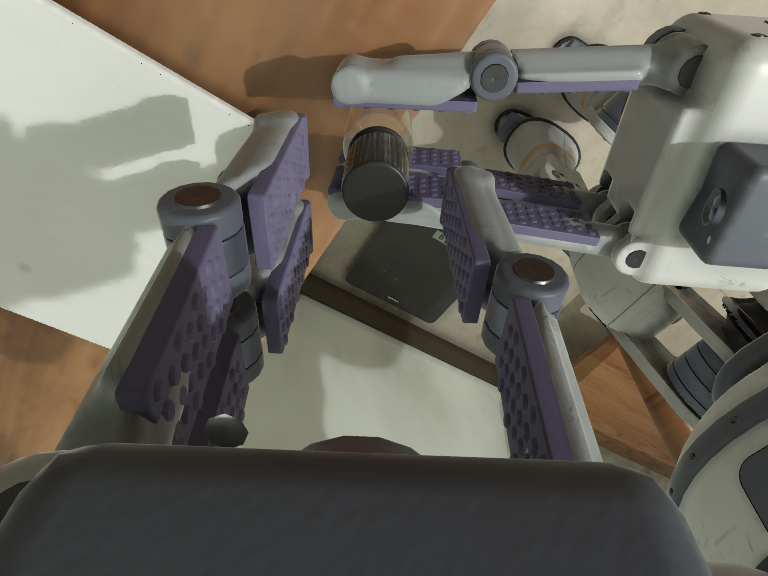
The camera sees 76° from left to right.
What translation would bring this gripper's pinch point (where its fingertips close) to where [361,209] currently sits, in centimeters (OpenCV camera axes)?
(-0.4, -0.5, 1.3)

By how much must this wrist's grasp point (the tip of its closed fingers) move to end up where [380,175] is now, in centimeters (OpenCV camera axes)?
(0.1, -1.4, 0.6)

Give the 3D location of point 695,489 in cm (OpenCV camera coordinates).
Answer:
(25.6, 16.6, 40.2)

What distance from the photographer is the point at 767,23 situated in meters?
0.152

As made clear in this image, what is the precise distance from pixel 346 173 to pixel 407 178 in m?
0.017

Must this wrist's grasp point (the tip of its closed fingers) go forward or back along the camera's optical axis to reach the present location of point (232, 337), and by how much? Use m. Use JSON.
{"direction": "back", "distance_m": 0.031}

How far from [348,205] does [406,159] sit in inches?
0.94

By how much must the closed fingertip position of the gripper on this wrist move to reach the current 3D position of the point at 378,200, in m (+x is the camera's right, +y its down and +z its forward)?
(0.001, -0.008, 0.011)

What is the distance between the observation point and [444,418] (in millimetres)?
1254

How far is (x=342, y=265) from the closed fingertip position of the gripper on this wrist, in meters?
1.199

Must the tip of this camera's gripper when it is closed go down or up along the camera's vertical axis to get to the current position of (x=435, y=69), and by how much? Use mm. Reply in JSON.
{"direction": "up", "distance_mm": 52}

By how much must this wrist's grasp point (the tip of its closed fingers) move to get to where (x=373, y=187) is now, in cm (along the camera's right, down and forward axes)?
(-0.1, -1.1, 0.8)

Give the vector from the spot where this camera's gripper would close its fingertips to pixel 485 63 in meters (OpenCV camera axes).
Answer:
(0.034, -0.051, 0.019)

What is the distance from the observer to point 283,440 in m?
0.945

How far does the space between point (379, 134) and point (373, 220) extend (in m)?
0.027

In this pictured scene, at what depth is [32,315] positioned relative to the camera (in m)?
0.269

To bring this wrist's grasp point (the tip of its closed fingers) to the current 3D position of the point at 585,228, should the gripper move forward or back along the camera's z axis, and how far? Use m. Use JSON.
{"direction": "forward", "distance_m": 0.045}

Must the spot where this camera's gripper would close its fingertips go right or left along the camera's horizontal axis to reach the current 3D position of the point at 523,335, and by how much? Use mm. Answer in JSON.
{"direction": "right", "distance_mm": 27}

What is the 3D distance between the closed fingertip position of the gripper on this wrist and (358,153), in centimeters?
2.4

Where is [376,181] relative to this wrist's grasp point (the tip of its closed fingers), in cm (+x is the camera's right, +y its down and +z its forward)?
(0.0, -1.2, 0.7)
